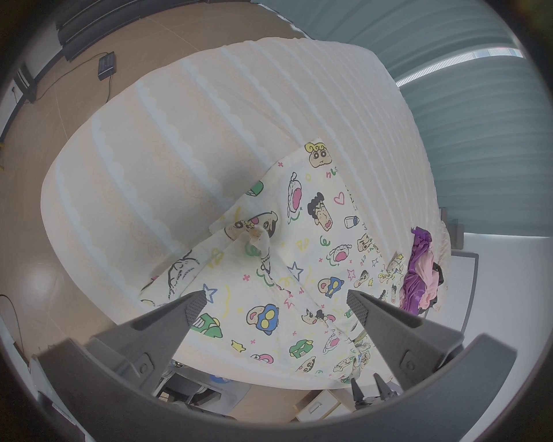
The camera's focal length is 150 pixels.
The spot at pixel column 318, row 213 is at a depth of 9 inches.
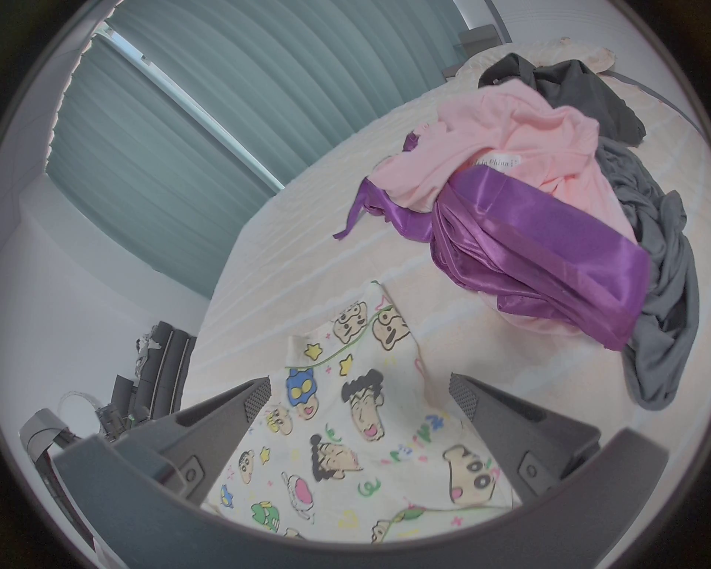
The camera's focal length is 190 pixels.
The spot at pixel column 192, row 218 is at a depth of 51 inches.
